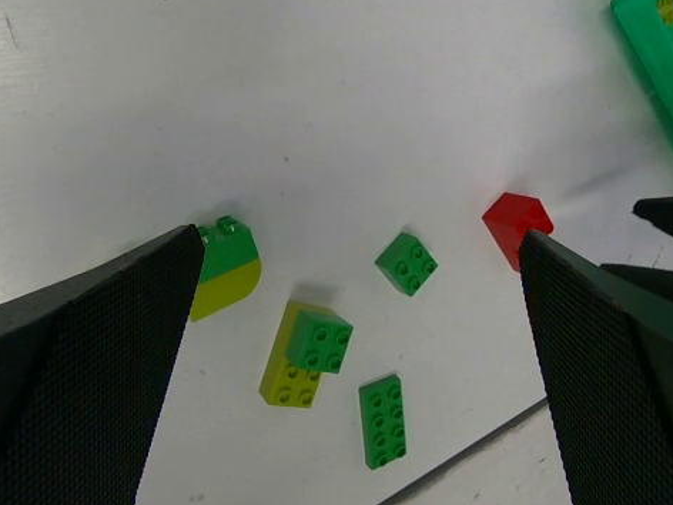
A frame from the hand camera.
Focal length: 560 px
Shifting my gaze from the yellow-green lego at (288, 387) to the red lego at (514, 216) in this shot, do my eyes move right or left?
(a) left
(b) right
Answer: b
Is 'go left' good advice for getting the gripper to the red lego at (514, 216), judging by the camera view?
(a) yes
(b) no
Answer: b
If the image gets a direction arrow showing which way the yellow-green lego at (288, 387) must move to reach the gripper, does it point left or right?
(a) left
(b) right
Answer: b
